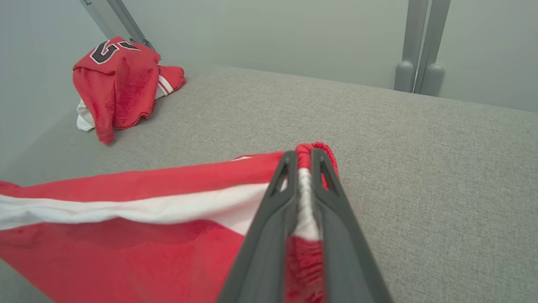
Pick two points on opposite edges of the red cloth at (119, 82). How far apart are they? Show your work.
Real size ≈ 15.0 cm
Edge pixels: (87, 105), (159, 56)
Size in the image = √((159 − 87)² + (105 − 56)²) = 87 px
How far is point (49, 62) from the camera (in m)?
0.735
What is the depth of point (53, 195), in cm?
17.6
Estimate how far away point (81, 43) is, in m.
0.800
